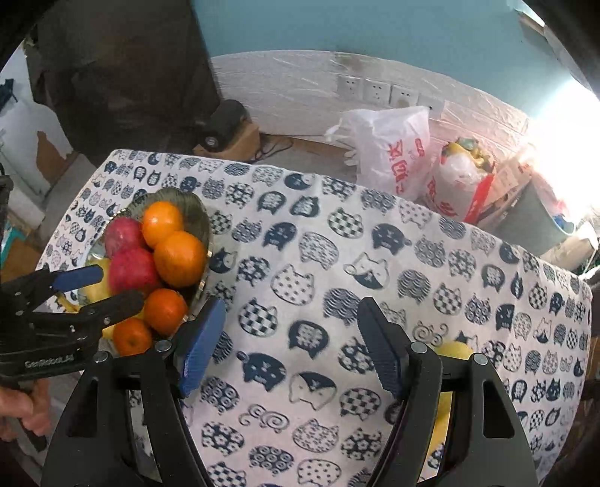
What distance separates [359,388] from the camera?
182 mm

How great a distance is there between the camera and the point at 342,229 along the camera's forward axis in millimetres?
256

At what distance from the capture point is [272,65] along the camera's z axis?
628 millimetres

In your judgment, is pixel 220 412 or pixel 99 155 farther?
pixel 99 155

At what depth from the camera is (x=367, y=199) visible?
0.864ft

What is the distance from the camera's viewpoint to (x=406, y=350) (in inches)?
2.79

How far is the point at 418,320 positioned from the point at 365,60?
2.258 feet

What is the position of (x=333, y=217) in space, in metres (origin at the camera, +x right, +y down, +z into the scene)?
(0.049, -0.028, 0.260)

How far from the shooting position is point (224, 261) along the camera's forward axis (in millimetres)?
267

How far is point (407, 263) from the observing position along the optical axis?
0.760 feet

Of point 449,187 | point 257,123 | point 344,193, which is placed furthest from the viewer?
point 257,123

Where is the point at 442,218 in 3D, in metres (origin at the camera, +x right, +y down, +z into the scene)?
(0.183, -0.029, 0.235)

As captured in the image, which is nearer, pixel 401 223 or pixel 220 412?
pixel 220 412

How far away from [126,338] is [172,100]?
0.789 metres

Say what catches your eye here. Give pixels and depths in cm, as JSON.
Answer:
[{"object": "yellow fruit", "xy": [454, 350], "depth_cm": 15.1}]

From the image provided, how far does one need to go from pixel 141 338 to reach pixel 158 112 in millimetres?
743

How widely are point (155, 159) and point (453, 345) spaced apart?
1.773 ft

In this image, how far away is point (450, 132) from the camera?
548mm
